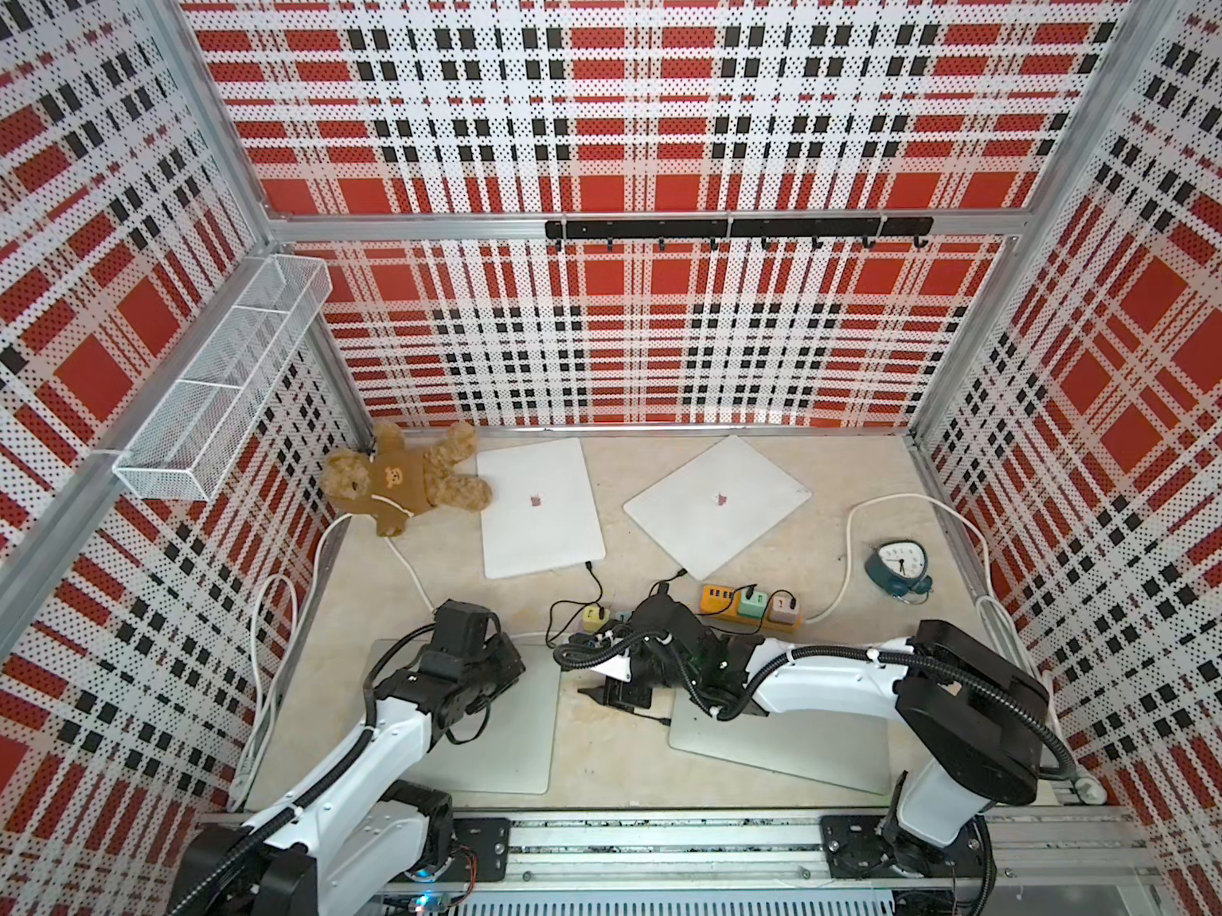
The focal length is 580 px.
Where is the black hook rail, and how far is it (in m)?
(662, 231), 0.897 m
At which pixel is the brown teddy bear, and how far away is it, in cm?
(392, 481), 104.7 cm
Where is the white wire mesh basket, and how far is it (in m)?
(185, 448), 0.695 m
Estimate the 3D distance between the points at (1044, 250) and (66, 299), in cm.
128.7
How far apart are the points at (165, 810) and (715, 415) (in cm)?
109.9
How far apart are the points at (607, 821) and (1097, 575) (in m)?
0.76
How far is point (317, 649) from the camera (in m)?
0.94
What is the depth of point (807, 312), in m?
1.08
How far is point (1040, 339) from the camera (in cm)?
92.5
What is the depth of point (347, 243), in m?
0.95
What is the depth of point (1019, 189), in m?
0.89
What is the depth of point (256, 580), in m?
0.91
